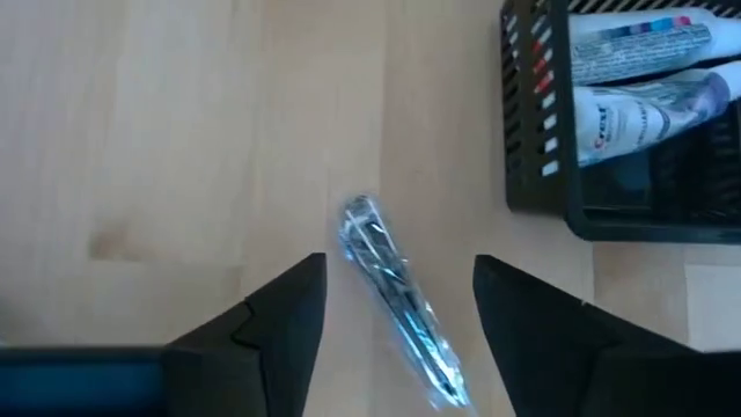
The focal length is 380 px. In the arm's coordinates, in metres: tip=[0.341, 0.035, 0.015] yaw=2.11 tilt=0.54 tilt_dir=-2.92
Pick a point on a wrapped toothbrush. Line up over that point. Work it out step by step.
Wrapped toothbrush: pixel (394, 294)
Spot straight below the gripper: (393, 269)
Offset right in the image ~ 0.000 m
Offset up in the image ~ -0.008 m
Image right, in the arm's axes = (cos(yaw), sin(yaw)) = (cos(2.11), sin(2.11)) = (-0.513, 0.858)
Image up, in the arm's axes = (-sin(yaw), cos(yaw)) = (-0.858, -0.513)
Move = offset right * image right + offset up * image up = 0.000 * (-0.513, 0.858) + (-0.008) * (-0.858, -0.513) = (0.007, 0.004) m
Goal = tip + move = (0.341, 0.035) + (0.007, 0.004) = (0.348, 0.039) m
Distance to move = sqrt(0.007**2 + 0.004**2) = 0.008 m
Lined up already (within 0.02 m)? 0.008 < 0.02, so yes
